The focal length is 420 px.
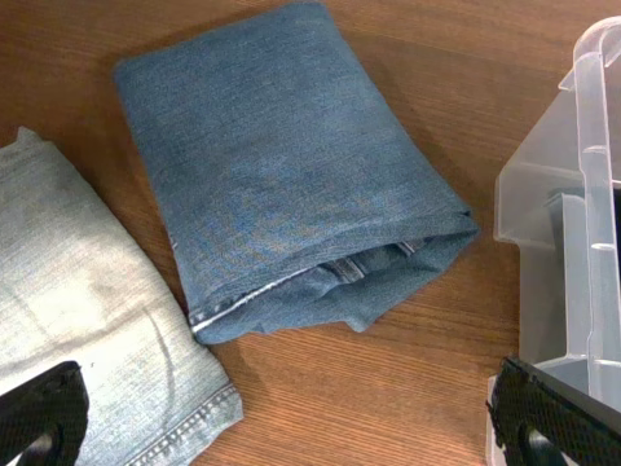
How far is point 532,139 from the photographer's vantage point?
29.7 centimetres

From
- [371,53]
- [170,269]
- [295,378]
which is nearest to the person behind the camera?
[295,378]

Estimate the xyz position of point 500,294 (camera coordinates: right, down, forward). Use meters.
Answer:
(0.142, 0.046, 0.321)

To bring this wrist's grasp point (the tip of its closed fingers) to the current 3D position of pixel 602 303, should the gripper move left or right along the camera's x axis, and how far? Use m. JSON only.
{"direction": "right", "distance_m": 0.128}

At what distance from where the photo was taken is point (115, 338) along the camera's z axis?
254 mm

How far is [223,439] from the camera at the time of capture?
0.905ft

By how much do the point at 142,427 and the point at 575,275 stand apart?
0.247m

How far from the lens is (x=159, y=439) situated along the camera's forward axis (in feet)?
0.803

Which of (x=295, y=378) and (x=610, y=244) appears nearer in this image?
(x=610, y=244)

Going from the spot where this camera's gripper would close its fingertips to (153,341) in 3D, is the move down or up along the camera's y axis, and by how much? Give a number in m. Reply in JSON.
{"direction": "down", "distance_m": 0.034}

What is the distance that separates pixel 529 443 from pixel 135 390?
0.745 feet

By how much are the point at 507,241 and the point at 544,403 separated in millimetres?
279

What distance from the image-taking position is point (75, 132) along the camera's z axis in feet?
1.151

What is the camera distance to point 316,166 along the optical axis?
0.281 m

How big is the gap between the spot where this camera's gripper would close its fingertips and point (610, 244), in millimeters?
166

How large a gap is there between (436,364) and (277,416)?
117mm

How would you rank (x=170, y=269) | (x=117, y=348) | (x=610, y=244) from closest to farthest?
1. (x=610, y=244)
2. (x=117, y=348)
3. (x=170, y=269)

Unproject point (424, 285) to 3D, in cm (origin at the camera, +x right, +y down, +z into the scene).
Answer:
(8.6, 4.0, 32.0)

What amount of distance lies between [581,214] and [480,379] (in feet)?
0.464

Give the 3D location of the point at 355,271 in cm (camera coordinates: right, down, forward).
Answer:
(3.0, 2.6, 28.8)

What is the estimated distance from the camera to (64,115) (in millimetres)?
356

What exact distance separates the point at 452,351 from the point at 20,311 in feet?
0.948

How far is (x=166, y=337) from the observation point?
0.264 m

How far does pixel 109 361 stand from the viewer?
0.249m

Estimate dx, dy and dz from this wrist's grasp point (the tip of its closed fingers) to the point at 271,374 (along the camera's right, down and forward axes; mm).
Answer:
(-23, 65, 197)

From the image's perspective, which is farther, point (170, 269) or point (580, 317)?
point (170, 269)

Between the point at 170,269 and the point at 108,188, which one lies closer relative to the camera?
the point at 170,269
